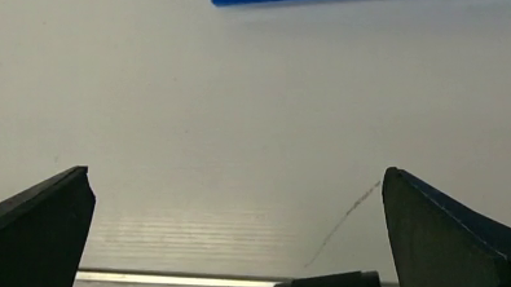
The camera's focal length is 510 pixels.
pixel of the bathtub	No bathtub visible.
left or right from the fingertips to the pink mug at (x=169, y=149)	Not visible.
metal rail in view	True.
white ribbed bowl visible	False.
